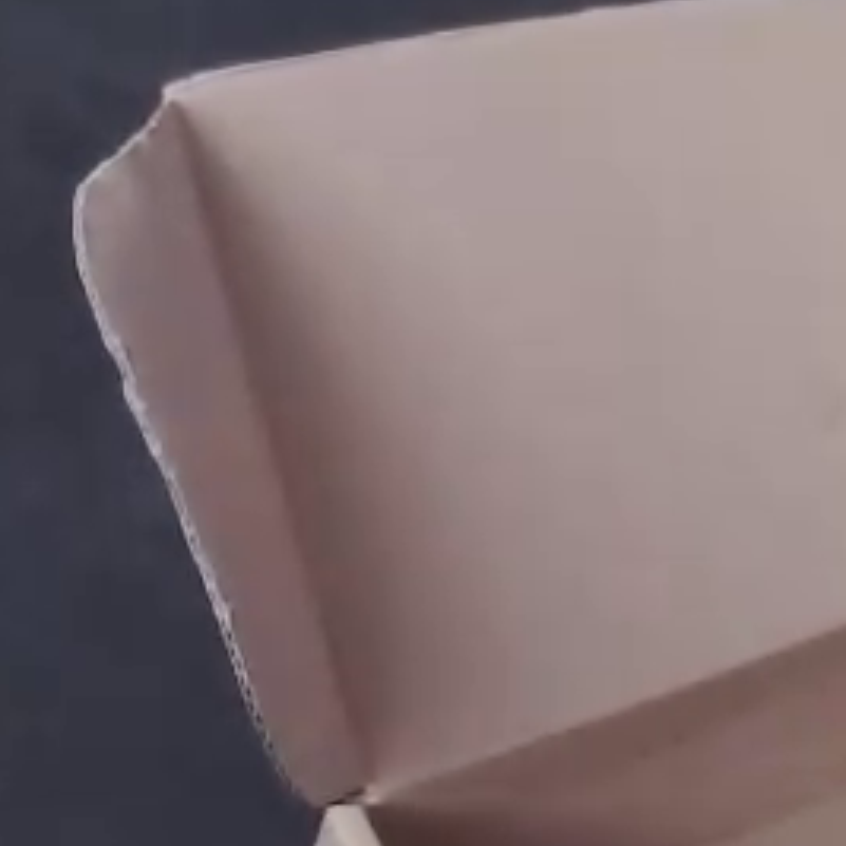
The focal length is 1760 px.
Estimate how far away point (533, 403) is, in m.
0.311
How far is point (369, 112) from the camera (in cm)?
31.2
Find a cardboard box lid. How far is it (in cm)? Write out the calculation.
Location: (587, 359)
Endpoints: (612, 10), (820, 632)
Size in the image = √((820 − 612)² + (632 − 10)²) = 656 px
Real size ≈ 12.7 cm
Depth = focal length × real size / size in the image = 1760 × 12.7 / 656 = 34.1 cm
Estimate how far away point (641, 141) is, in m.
0.329
